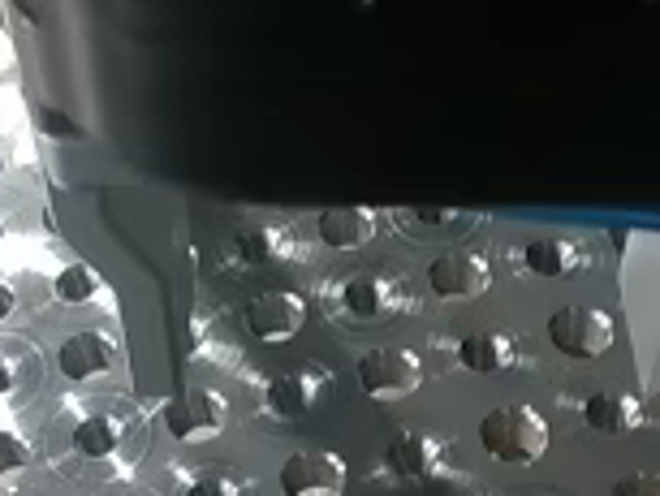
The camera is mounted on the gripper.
the surface at [308, 493]/the surface at [153, 278] farther from lens: the surface at [308, 493]
the surface at [15, 416] depth from viewpoint: 18.8 cm
camera depth of the surface at [19, 273]: 20.4 cm
depth to the surface at [502, 338]: 19.0 cm
the surface at [308, 493] distance from the surface at [153, 278]: 4.4 cm
distance from camera to the surface at [407, 420]: 18.2 cm
